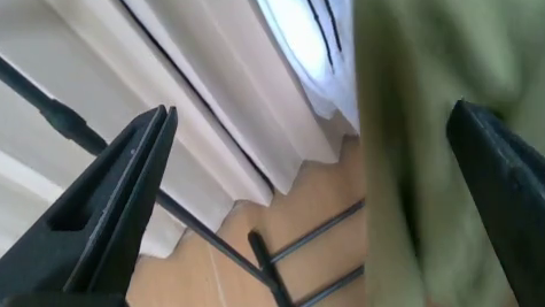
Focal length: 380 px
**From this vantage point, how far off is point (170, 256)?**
About 1299mm from the camera.

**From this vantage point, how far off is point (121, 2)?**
About 652mm from the camera.

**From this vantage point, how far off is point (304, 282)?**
About 1097mm from the camera.

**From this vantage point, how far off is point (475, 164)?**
About 134mm from the camera.

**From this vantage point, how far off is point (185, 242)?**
About 1306mm from the camera.

